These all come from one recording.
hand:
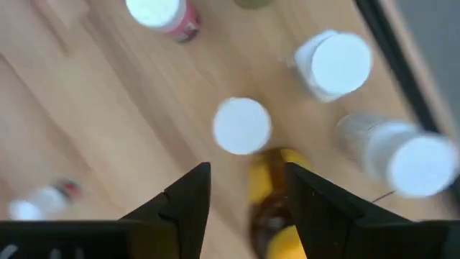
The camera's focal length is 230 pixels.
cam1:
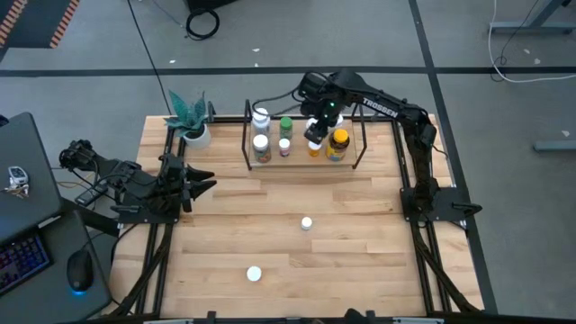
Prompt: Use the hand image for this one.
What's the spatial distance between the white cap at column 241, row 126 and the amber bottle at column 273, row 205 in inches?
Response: 2.5

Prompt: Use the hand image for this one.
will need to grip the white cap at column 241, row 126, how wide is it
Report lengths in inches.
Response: 1.8

